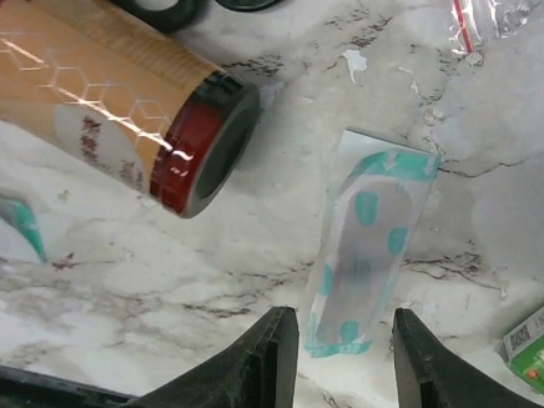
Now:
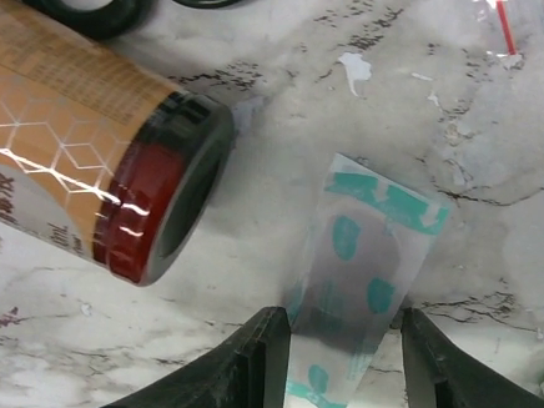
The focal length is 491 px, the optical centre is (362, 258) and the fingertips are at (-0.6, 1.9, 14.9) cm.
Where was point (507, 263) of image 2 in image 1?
[474, 228]
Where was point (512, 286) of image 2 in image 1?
[478, 247]
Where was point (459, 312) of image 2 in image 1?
[435, 269]
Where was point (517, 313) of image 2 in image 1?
[483, 272]
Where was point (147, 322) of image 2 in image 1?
[178, 270]
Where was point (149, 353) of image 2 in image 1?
[176, 299]
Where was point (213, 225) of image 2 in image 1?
[238, 186]
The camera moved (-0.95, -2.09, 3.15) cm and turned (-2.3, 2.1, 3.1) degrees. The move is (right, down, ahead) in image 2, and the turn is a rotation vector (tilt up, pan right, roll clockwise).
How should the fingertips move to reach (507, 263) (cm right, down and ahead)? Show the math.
In image 1: (474, 228)
Lens distortion: small
Without the rotation = (474, 228) rotated by (2.3, -2.1, -3.1) degrees = (453, 203)
Parallax in y = 203 - 263 = -60 px
Pixels from centre = 203 - 258 = -55 px
Depth = (focal length × move down - pixels from centre × move ahead) / parallax = (491 × (-2.09) - (-55) × 3.15) / (-60) = (-1026.19 - (-173.25)) / (-60) = -852.94 / (-60) = 14.2 cm
Right of the camera = (x - centre x) × depth / focal length = (507 - 362) × 14.2 / 491 = 4.2 cm
Down from the camera = (y - centre y) × depth / focal length = (263 - 258) × 14.2 / 491 = 0.1 cm
From the fingertips = (right, down, depth) - fingertips = (4.2, 0.1, 14.2) - (-0.6, 1.9, 14.9) = (4.8, -1.8, -0.7) cm
Between the fingers? maybe
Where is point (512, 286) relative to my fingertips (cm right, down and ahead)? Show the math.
In image 1: (478, 247)
Lens distortion: small
Without the rotation = (478, 247) rotated by (2.3, -2.1, -3.1) degrees = (458, 222)
Parallax in y = 222 - 286 = -64 px
Pixels from centre = 222 - 258 = -36 px
Depth = (focal length × move down - pixels from centre × move ahead) / parallax = (491 × (-2.09) - (-36) × 3.15) / (-64) = (-1026.19 - (-113.4)) / (-64) = -912.79 / (-64) = 14.3 cm
Right of the camera = (x - centre x) × depth / focal length = (512 - 362) × 14.3 / 491 = 4.4 cm
Down from the camera = (y - centre y) × depth / focal length = (286 - 258) × 14.3 / 491 = 0.8 cm
From the fingertips = (right, down, depth) - fingertips = (4.4, 0.8, 14.3) - (-0.6, 1.9, 14.9) = (5.0, -1.1, -0.6) cm
Between the fingers? maybe
